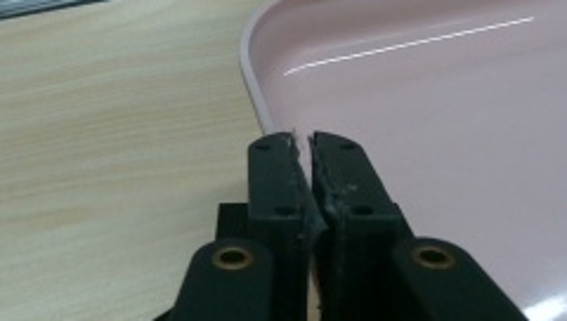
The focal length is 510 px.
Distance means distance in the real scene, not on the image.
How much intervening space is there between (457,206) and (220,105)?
11.6 cm

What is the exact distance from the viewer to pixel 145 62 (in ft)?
0.817

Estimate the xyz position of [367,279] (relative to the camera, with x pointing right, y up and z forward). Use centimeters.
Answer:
(1.3, -1.8, 8.0)

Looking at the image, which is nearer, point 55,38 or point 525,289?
point 525,289

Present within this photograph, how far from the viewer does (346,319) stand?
82 millimetres

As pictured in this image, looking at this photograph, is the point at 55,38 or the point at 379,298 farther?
the point at 55,38

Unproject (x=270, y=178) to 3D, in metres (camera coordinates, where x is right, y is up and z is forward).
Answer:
(-0.002, -0.003, 0.092)

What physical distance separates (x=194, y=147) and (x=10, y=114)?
88 mm

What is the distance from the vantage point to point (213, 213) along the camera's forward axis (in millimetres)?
221

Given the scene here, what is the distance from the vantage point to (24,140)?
8.98 inches

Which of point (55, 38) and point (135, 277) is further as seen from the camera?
point (55, 38)

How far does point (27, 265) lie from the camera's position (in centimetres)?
20.6

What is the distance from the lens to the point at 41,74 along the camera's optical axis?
0.242 meters

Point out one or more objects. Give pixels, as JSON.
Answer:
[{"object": "open pink lid", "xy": [518, 119]}]

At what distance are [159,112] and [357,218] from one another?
178 millimetres

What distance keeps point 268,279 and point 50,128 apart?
197 mm

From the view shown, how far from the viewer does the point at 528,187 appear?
0.623 feet

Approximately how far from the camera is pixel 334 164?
95mm
